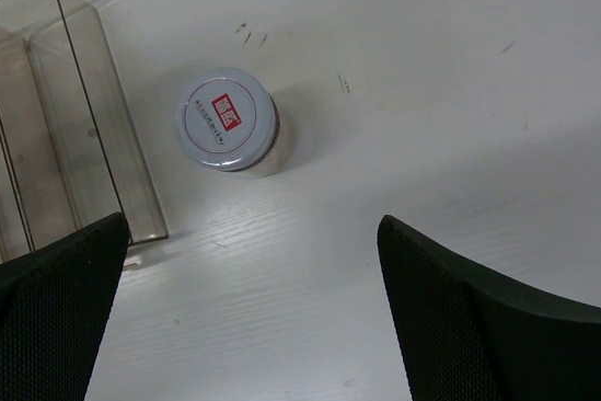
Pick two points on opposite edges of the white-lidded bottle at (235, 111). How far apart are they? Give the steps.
Physical size ≈ 6.0 cm
Edges: (227, 171), (242, 70)
Size in pixels = √((242 − 227)² + (171 − 70)²) = 102 px
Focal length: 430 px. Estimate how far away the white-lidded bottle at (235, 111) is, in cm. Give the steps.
Depth = focal length × physical size ÷ size in pixels = 430 × 6.0 ÷ 102 = 25.3 cm
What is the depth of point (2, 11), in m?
0.360
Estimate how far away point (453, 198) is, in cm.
31.2
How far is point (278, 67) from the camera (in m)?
0.346
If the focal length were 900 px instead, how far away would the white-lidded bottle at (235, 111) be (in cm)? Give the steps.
Depth = focal length × physical size ÷ size in pixels = 900 × 6.0 ÷ 102 = 52.9 cm
